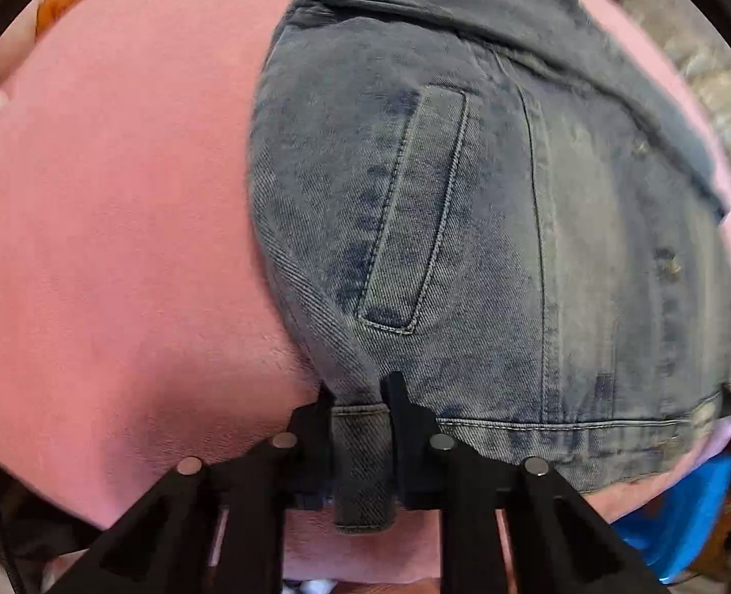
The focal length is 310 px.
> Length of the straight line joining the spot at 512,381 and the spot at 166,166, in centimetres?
About 15.9 cm
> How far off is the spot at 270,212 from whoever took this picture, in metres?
About 0.104 m
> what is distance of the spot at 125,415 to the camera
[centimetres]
About 8.0 cm
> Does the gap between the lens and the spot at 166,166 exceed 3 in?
Yes
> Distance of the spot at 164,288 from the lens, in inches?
About 3.6 in
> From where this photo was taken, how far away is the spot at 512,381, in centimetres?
About 10.5 cm
